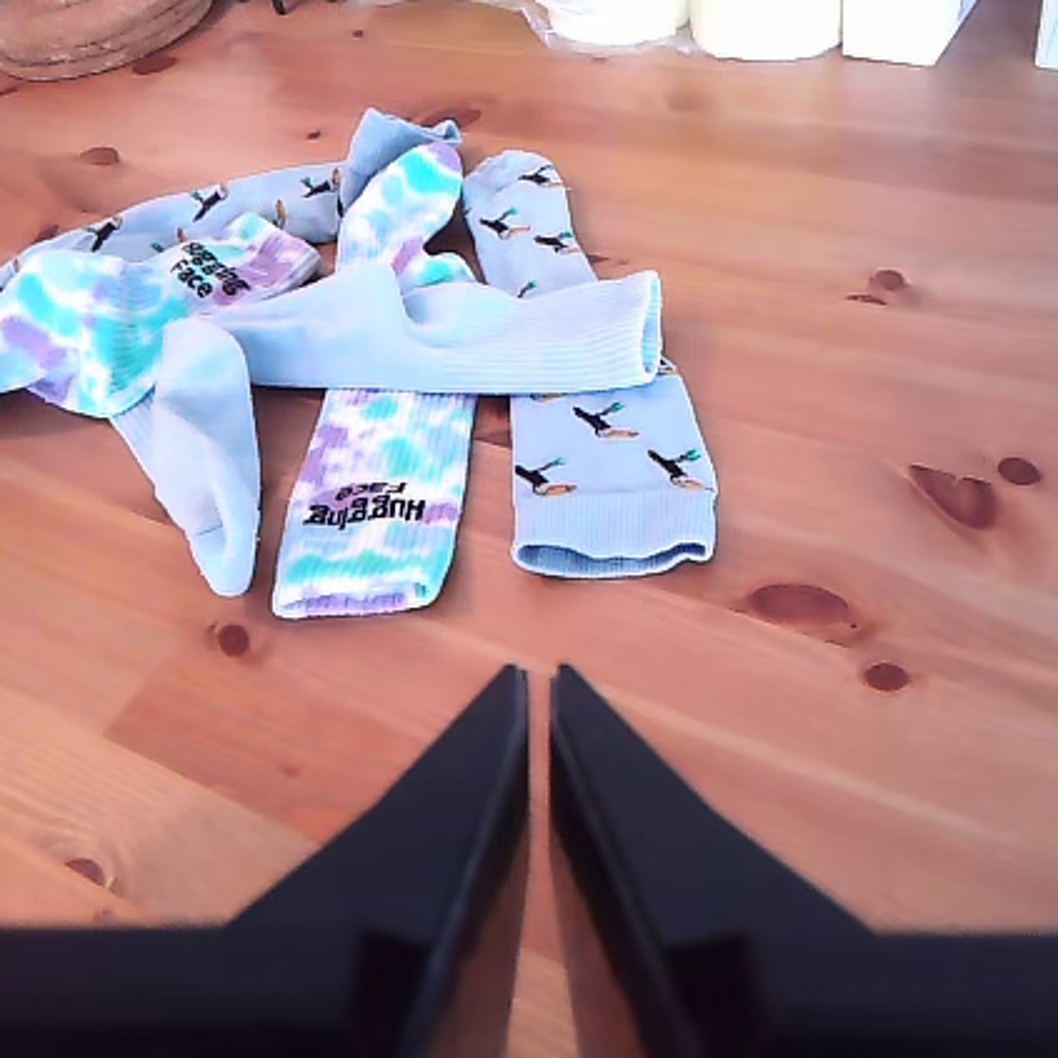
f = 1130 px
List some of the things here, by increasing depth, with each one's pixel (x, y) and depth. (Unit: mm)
tie-dye sock: [616, 483], 458 mm
tie-dye sock: [373, 506], 475 mm
plain light blue sock: [196, 441], 491 mm
plain light blue sock: [356, 326], 531 mm

